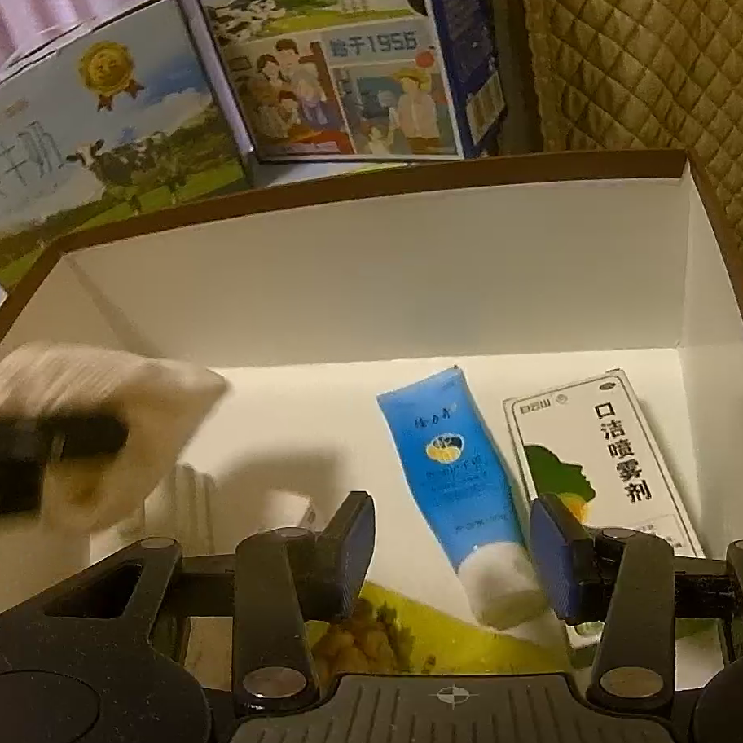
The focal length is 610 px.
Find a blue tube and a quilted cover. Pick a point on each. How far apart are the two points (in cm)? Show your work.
Blue tube: pixel (455, 475), depth ≈ 26.9 cm
Quilted cover: pixel (691, 15), depth ≈ 49.1 cm
Difference in the image plane ≈ 44.8 cm
Depth difference = 49.1 − 26.9 = 22.2 cm
Distance = √(difference in the image plane² + depth difference²) = √(44.8² + 22.2²) = 50.0 cm
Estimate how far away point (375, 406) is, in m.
0.321
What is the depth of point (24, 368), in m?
0.167
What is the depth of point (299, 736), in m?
0.049
